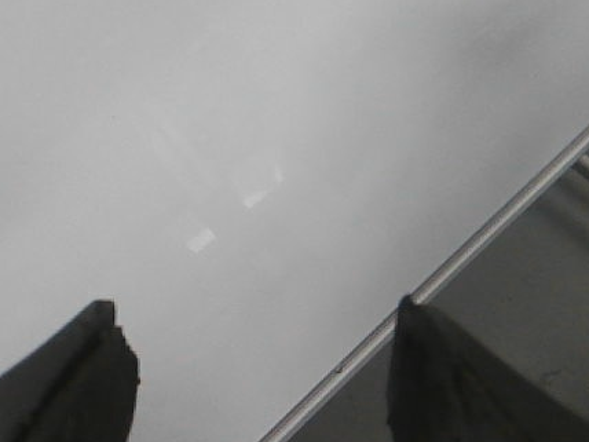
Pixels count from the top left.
The estimated depth of the spot at column 578, row 336 from the camera is 1186 mm.
Of the spot at column 218, row 90 and the spot at column 500, row 377, the one with the larger depth is the spot at column 218, row 90.
The z-distance from the camera to the spot at column 443, row 415 is 97 mm.
In this image, the depth of the spot at column 479, row 346 is roughly 102 mm.
